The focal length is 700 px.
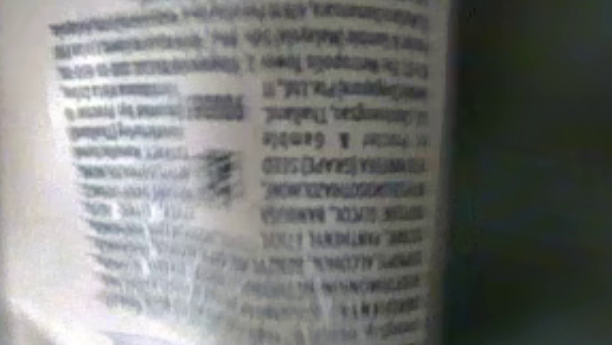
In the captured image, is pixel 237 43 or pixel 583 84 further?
pixel 583 84

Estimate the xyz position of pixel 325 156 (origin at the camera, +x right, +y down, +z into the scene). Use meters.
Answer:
(0.002, -0.001, 0.069)

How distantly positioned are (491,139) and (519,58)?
0.044ft

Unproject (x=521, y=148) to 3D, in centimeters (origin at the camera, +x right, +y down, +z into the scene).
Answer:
(3.4, -0.4, 11.9)

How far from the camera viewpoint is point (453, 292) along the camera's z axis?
0.119 m

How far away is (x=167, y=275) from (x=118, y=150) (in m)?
0.014

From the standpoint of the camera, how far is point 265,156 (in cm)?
6.7

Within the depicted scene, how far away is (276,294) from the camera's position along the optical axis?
0.067 meters

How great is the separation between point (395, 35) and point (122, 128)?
0.029m

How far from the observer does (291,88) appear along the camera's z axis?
0.222ft

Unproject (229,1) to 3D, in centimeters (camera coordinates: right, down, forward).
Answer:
(-0.7, -1.6, 6.7)

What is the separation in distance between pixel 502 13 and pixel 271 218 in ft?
0.228

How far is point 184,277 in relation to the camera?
0.067 meters

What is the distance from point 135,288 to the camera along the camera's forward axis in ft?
0.224

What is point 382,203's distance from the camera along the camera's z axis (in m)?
0.072

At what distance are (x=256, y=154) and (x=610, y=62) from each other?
7.4 centimetres

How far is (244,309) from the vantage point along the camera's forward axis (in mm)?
66

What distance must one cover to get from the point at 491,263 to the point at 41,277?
76mm

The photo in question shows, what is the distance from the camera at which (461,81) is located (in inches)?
4.73

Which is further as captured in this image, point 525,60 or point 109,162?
point 525,60

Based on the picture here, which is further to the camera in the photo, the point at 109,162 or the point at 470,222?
the point at 470,222
